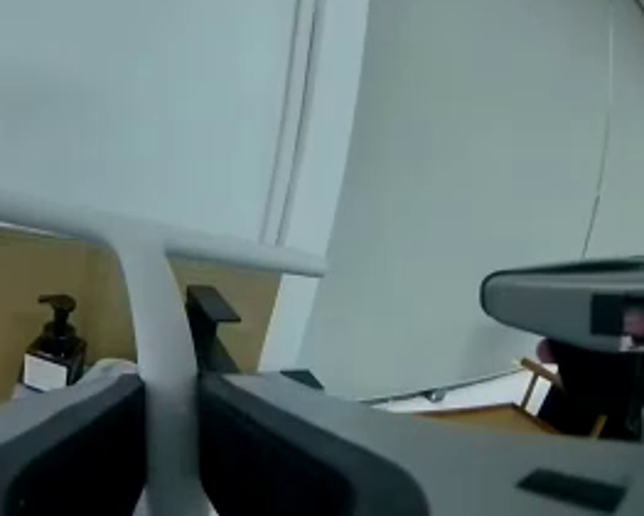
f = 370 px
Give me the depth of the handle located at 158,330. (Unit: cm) 10.6 cm.
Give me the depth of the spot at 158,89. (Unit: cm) 46.7 cm.
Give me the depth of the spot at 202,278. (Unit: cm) 56.9 cm.
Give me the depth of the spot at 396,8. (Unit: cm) 83.9 cm.
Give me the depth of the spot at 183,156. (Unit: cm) 52.0 cm.
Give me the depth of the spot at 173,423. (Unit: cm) 10.0 cm.
